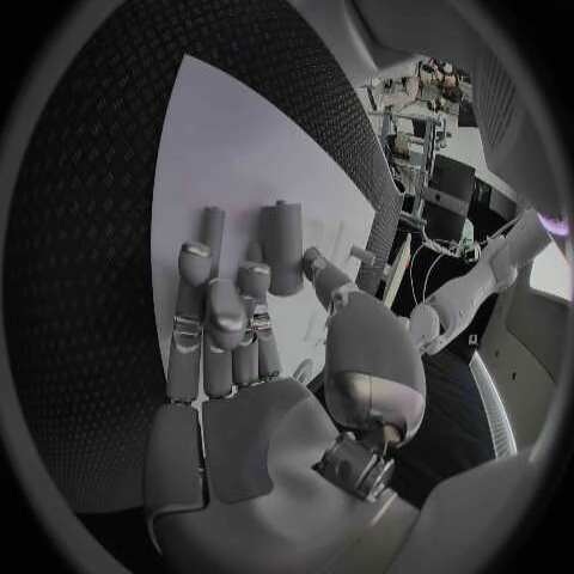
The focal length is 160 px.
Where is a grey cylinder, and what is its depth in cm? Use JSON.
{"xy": [281, 227], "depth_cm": 12.0}
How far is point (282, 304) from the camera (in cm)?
19.7
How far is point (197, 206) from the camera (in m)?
0.093
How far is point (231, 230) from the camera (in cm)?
11.8
